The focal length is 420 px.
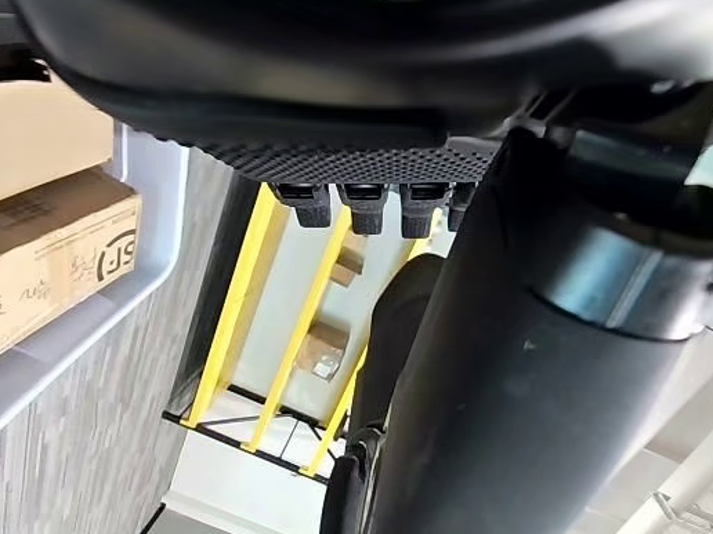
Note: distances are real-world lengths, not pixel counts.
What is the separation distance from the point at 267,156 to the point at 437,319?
0.162 ft

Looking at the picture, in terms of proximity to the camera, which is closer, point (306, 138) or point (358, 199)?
point (306, 138)

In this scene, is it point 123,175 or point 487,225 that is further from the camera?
point 123,175

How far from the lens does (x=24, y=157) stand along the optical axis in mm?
469

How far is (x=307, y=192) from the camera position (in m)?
0.128

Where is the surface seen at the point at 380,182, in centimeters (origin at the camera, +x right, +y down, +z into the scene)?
(0.7, -2.4, 11.6)

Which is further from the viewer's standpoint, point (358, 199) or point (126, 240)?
point (126, 240)

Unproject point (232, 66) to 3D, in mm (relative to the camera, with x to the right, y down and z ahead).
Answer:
(-14, -23, 50)

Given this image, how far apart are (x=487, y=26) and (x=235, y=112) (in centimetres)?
3.3

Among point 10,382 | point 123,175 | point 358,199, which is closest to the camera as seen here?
point 358,199

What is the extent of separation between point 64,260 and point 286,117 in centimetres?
61.9

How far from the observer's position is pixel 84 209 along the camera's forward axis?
21.92 inches

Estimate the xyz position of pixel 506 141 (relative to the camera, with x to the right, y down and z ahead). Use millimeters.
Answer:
(22, -19, 60)

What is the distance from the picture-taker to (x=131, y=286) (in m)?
0.705

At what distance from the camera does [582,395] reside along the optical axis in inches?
2.51

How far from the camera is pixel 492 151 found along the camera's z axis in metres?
0.081

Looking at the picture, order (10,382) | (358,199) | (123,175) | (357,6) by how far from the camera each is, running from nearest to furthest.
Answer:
(357,6)
(358,199)
(10,382)
(123,175)

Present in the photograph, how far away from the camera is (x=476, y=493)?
7.5cm

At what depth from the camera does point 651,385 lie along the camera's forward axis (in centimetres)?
6.1

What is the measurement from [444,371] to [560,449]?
2.2 cm

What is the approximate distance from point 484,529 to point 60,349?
0.686 metres

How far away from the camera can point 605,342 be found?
5.9 centimetres
